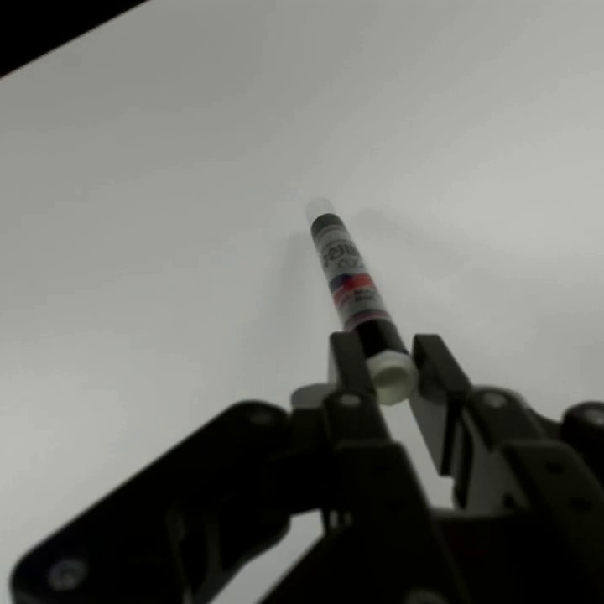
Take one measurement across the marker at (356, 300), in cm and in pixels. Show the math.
Actual size ≈ 1.5 cm
Endpoints: (337, 310), (377, 290)
Apparent size = √((377 − 337)² + (310 − 290)²) = 45 px
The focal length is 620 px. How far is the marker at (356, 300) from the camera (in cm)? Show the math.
Distance = focal length × actual size ÷ apparent size = 620 × 1.5 ÷ 45 = 20.7 cm
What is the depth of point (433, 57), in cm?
30.7
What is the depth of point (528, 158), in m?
0.284
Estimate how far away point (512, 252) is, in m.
0.279
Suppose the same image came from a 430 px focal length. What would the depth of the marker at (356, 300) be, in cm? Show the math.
Distance = focal length × actual size ÷ apparent size = 430 × 1.5 ÷ 45 = 14.3 cm
